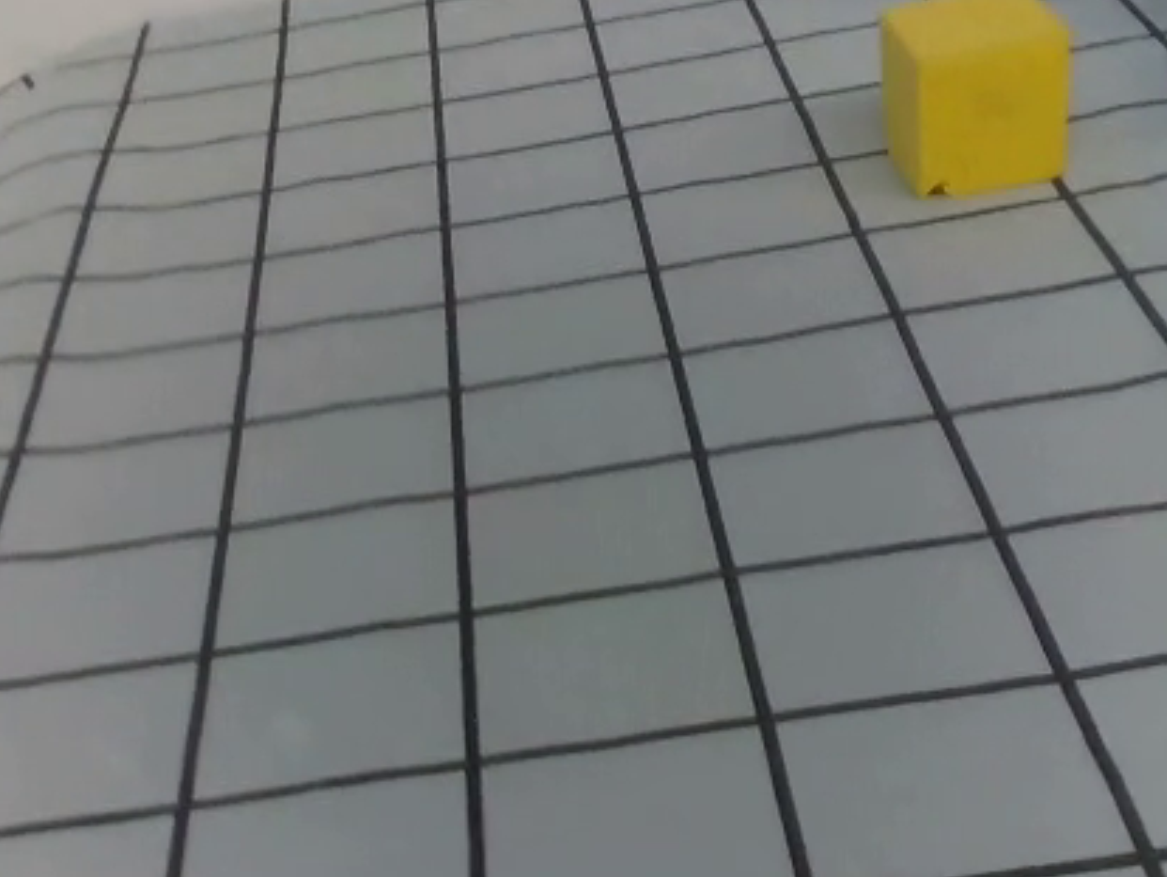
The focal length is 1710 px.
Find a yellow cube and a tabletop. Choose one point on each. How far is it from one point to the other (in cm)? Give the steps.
Yellow cube: pixel (973, 83), depth ≈ 44.6 cm
Tabletop: pixel (500, 678), depth ≈ 33.6 cm
Gap across the image ≈ 19.3 cm
Depth gap = 44.6 − 33.6 = 11.0 cm
Total distance = √(gap across the image² + depth gap²) = √(19.3² + 11.0²) = 22.2 cm
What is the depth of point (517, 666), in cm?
33.7
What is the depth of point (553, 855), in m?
0.294
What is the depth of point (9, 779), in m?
0.328
